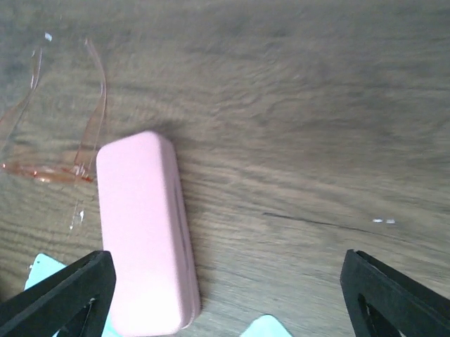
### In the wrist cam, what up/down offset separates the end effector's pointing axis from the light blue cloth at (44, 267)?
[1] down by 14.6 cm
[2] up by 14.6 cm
[1]

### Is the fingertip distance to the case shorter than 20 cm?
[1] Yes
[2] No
[1]

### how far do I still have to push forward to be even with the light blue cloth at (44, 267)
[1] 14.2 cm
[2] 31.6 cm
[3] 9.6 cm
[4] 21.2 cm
[1]

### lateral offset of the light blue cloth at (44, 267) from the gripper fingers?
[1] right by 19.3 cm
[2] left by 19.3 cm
[2]

